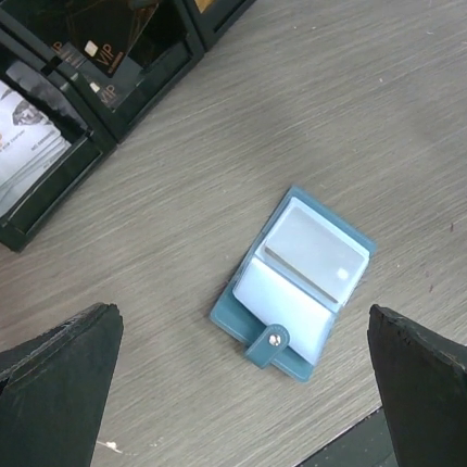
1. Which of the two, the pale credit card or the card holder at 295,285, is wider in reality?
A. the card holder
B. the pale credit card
A
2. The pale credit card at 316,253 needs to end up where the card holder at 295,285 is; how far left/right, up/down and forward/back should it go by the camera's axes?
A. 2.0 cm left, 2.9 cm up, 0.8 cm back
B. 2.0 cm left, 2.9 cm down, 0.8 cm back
B
